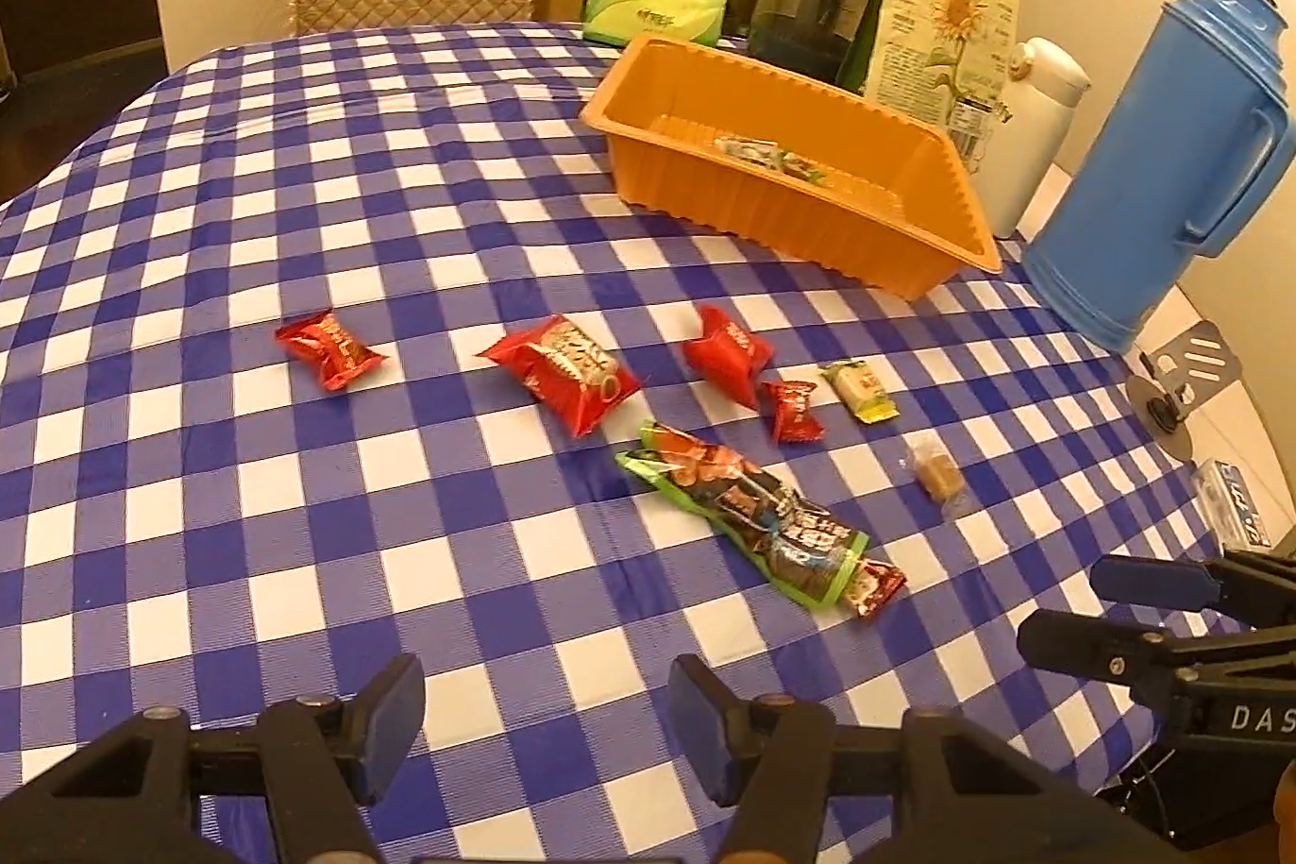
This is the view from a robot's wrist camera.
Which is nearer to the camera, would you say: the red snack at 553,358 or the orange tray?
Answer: the red snack
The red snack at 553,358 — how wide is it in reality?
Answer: 3.6cm
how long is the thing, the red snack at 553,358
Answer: 5.4cm
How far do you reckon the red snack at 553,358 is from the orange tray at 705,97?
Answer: 34.7cm
